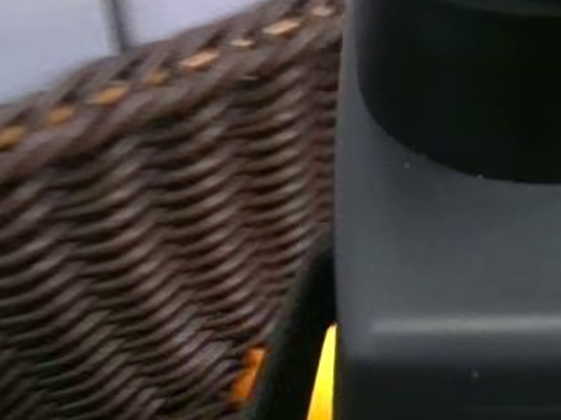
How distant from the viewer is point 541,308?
0.062 meters

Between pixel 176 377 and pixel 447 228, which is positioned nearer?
pixel 447 228

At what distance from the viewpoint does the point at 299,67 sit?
0.204 metres

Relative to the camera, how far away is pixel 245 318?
0.245 meters

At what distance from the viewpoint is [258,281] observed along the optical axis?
0.787 ft

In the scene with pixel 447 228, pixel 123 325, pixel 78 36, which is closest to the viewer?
pixel 447 228

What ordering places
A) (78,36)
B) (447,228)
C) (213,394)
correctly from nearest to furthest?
1. (447,228)
2. (78,36)
3. (213,394)

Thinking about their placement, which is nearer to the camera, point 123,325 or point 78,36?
point 78,36

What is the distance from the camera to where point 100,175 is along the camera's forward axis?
19.0 centimetres

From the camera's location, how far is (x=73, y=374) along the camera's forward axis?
0.720 ft

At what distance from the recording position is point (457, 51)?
6.4cm

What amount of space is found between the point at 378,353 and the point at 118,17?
5.40 inches

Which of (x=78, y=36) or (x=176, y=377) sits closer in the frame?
(x=78, y=36)

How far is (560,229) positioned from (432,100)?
14 millimetres

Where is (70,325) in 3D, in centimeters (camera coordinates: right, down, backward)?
(-4.7, 2.7, -21.0)

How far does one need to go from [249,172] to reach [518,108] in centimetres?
15.3

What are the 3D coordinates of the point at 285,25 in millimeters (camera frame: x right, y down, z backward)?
(2, -40, -199)

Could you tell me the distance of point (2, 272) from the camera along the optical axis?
0.191 m

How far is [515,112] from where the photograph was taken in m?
0.065

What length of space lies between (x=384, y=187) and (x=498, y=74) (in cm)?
1.4

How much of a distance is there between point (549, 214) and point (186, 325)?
17.4 cm

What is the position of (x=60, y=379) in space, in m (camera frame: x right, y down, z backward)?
(-0.051, 0.041, -0.218)

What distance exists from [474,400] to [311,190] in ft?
0.550
